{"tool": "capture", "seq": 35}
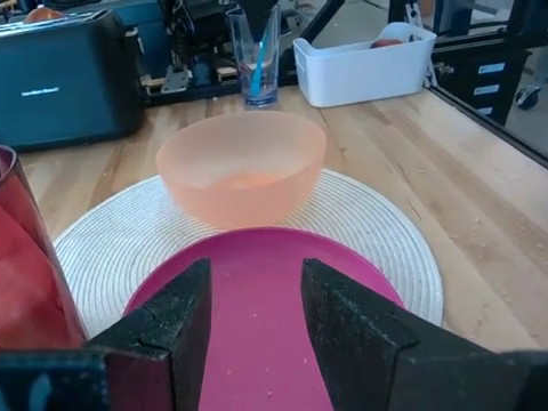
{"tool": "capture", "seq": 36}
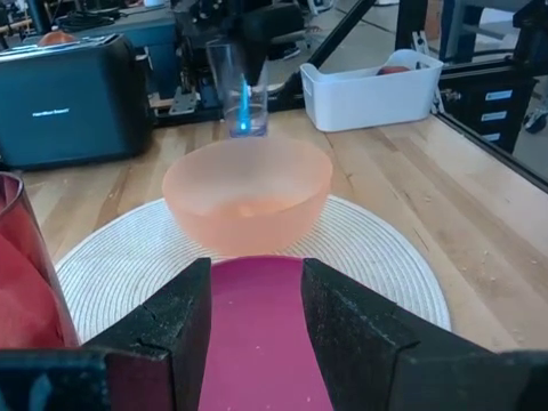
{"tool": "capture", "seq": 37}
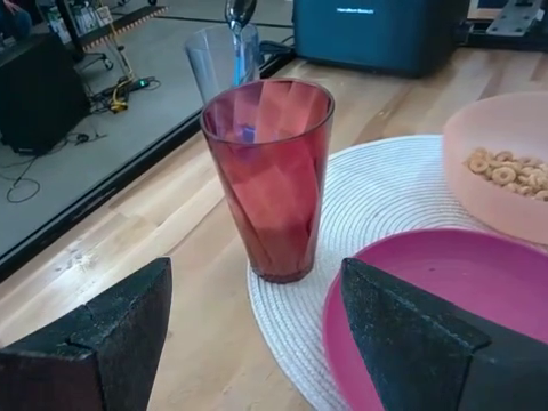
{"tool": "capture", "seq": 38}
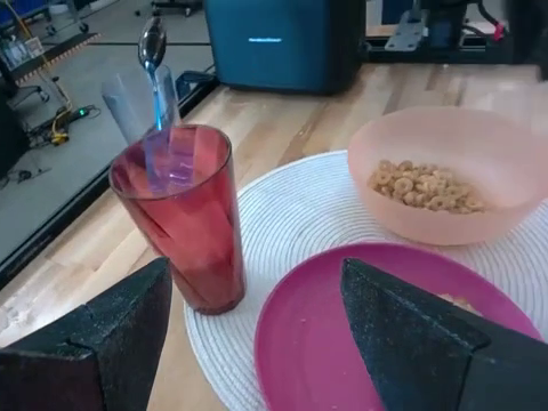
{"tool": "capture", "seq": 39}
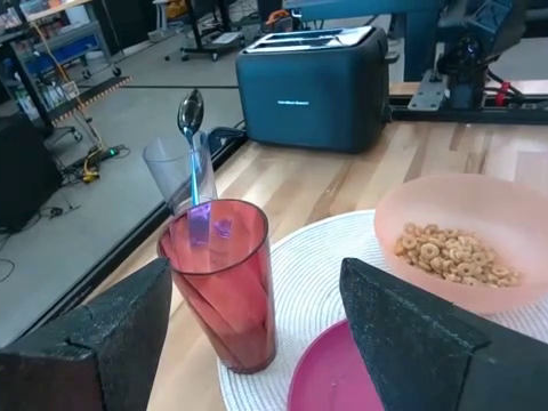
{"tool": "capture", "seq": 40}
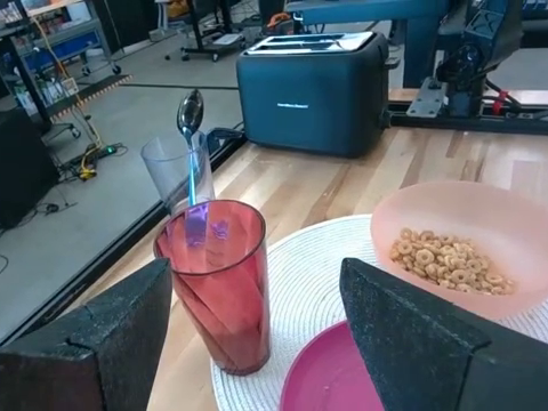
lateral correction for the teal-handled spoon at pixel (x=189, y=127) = Left
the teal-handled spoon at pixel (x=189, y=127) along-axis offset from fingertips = 40cm
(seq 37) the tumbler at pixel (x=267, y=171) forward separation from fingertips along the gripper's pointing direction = 13cm
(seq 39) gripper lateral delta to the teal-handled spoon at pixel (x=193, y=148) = Left by 5cm
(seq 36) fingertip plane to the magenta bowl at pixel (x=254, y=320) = 16cm
